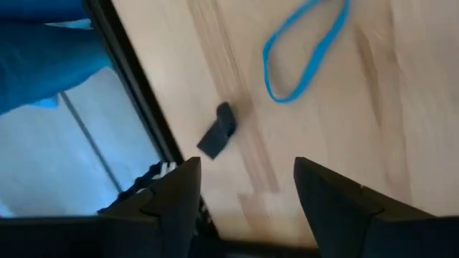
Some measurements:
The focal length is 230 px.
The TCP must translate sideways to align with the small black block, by 2 centimeters left.
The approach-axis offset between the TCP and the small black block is 9 centimeters.
